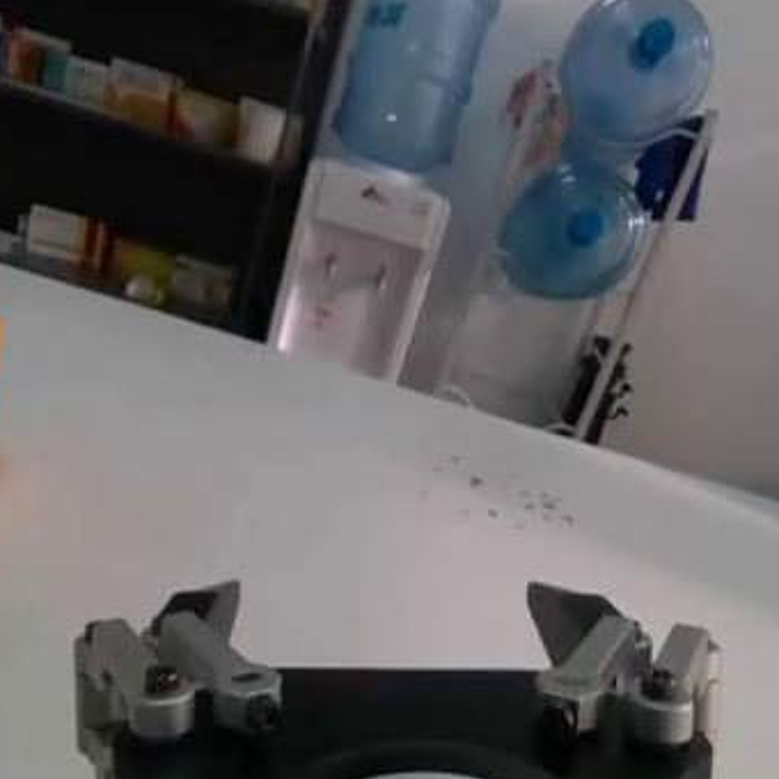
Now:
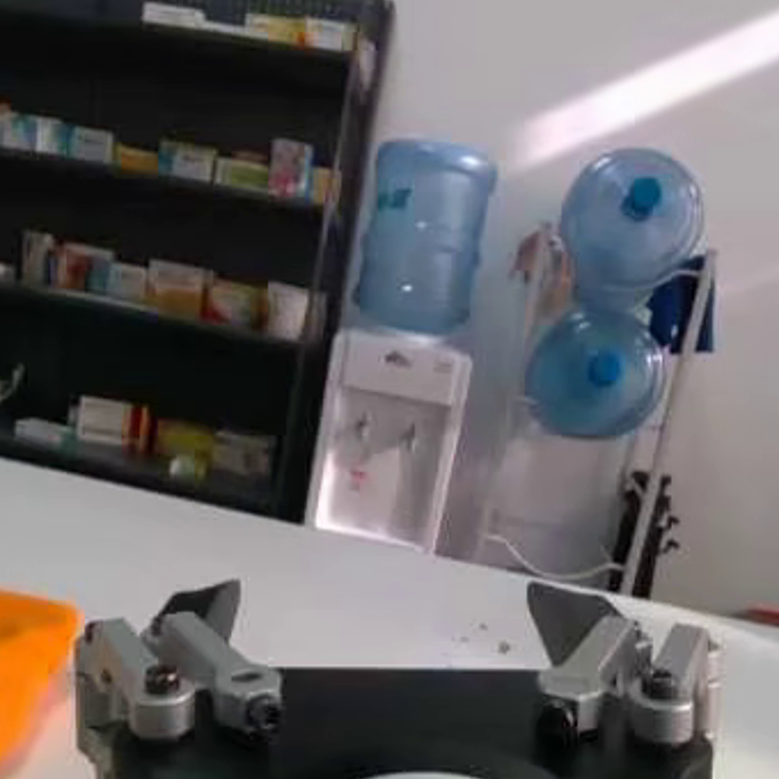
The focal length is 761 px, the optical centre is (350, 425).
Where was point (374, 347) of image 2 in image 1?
[350, 180]
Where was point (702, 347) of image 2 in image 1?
[684, 214]
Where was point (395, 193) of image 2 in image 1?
[389, 8]
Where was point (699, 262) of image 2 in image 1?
[698, 123]
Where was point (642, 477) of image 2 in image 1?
[604, 343]
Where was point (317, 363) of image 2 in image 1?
[288, 192]
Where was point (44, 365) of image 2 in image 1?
out of view
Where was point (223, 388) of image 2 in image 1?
[185, 210]
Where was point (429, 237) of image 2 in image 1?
[421, 63]
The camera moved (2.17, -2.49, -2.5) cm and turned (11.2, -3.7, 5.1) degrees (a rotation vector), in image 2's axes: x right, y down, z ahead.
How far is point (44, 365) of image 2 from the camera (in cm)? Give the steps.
Match in image 1: out of view, so can't triangulate
Depth ≈ 205.8 cm
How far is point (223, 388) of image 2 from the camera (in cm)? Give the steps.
Match in image 1: (185, 210)
Lens distortion: small
Without the rotation = (185, 210) rotated by (-11.2, 3.7, -5.1) degrees = (229, 378)
Disparity in y = 378 - 388 = -10 px
Pixels from centre = 378 - 425 = -47 px
Depth = (focal length · move down - pixels from centre · move ahead) / disparity = (761 · (-2.49) - (-47) · (-2.5)) / (-10) = (-1894.89 - 117.5) / (-10) = -2012.39 / (-10) = 201.2 cm
